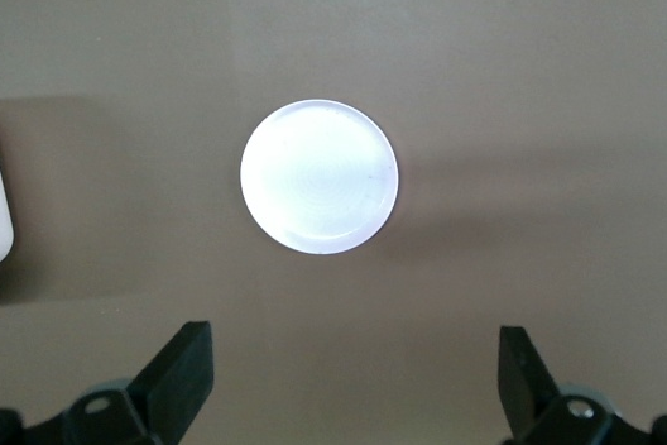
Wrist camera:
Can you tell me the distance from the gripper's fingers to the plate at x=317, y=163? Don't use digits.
Four hundred thirty millimetres
